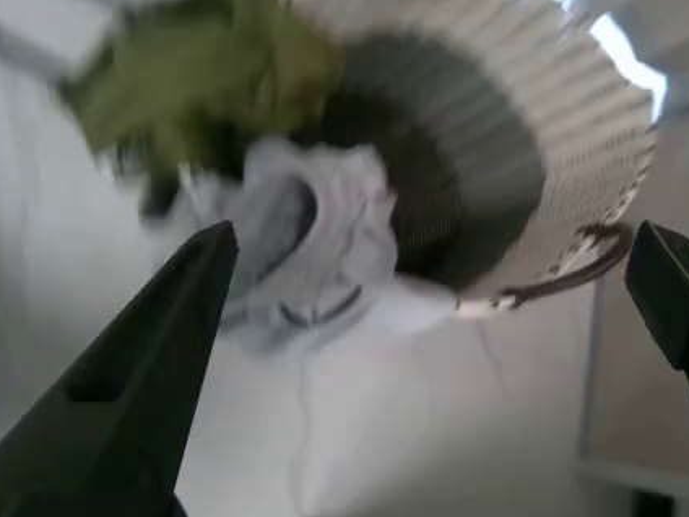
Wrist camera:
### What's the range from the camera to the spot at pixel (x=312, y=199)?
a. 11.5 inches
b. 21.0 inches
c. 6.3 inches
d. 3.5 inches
a.

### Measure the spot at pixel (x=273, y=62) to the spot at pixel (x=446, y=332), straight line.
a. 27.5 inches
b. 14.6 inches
a.

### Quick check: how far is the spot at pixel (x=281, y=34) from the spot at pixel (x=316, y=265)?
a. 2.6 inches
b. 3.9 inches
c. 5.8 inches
c.

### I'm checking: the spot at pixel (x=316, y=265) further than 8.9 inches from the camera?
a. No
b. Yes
b.

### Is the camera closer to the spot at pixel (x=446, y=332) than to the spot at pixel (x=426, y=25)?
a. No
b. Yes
a.

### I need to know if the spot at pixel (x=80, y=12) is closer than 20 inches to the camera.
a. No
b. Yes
a.

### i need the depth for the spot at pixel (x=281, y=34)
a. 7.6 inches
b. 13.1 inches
b.

